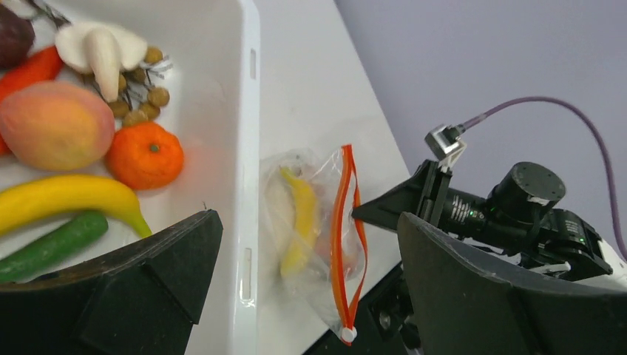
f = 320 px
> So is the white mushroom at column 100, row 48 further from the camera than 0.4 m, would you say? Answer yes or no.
No.
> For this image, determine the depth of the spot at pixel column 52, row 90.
25.2 cm.
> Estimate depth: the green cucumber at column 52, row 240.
26.3 cm.
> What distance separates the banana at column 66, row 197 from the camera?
27.2 cm.
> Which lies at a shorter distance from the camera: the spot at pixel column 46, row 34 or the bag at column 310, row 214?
The spot at pixel column 46, row 34.
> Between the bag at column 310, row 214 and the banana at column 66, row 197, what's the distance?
29.3 cm.
